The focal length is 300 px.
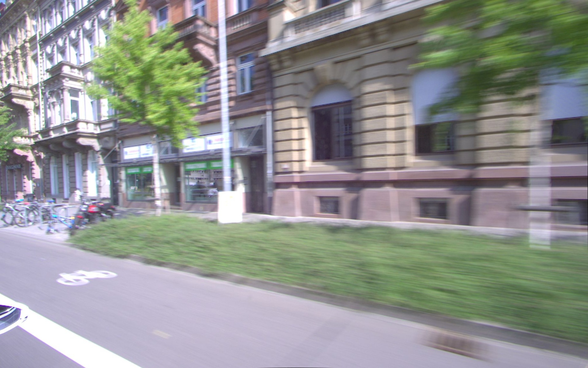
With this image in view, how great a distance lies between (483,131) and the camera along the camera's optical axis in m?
8.47

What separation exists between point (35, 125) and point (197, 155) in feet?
77.6

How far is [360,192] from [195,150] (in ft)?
29.4

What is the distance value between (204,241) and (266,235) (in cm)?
131

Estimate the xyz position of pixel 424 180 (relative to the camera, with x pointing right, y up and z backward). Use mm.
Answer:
(4122, 279, -9524)

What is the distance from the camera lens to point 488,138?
8.39 m

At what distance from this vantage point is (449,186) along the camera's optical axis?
9146 millimetres

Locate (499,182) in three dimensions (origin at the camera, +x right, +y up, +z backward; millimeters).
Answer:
(5701, 184, -8365)

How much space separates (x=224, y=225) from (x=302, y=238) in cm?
254

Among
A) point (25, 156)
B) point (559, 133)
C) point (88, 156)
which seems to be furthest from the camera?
point (25, 156)

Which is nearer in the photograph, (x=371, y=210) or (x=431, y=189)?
(x=431, y=189)

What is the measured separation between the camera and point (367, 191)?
33.8 feet

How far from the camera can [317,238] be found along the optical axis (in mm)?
5872

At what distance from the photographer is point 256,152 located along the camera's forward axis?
13148 mm

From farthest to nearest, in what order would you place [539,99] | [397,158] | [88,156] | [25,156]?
[25,156], [88,156], [397,158], [539,99]

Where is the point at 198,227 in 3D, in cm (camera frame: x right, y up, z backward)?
(-235, -90, -741)

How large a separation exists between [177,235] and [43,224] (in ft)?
26.0

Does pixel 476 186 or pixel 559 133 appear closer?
pixel 476 186

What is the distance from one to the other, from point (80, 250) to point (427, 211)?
32.4ft

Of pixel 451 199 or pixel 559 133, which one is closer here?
pixel 451 199

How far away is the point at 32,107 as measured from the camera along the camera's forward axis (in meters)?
26.7

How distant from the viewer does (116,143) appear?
19.4 m

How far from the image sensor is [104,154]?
67.7ft
